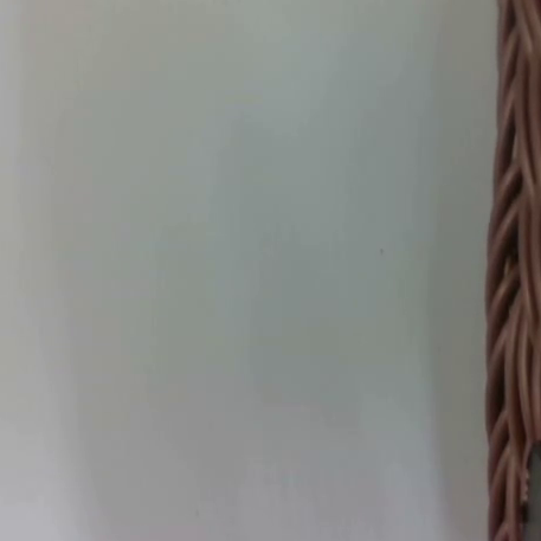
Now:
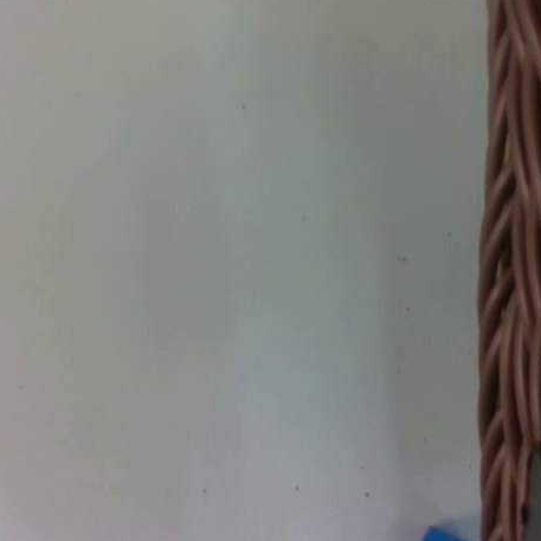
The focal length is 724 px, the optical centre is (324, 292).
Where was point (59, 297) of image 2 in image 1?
[224, 431]
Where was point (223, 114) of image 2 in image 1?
[360, 258]
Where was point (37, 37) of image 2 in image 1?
[206, 208]
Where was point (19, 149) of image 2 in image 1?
[192, 303]
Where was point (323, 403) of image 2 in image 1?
[463, 527]
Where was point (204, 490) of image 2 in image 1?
out of view
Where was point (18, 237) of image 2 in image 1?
[190, 379]
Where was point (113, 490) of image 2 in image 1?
out of view
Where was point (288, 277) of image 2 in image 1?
[424, 404]
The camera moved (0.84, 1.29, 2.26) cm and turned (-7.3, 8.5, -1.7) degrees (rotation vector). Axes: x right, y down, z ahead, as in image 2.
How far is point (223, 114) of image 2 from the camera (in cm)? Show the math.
Same point in image 1: (360, 258)
Lens distortion: small
Without the rotation = (360, 258) rotated by (7.3, -8.5, 1.7) degrees = (254, 164)
Disparity in y = 164 - 114 = 50 px
Pixels from centre = 164 - 292 = -128 px
Depth = (focal length * move down - pixels from centre * move ahead) / disparity = (724 * 1.29 - (-128) * 2.26) / 50 = (933.96 - (-289.28)) / 50 = 1223.24 / 50 = 24.5 cm
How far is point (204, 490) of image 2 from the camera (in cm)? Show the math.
Same point in image 1: out of view, so can't triangulate
Estimated depth: about 24.4 cm
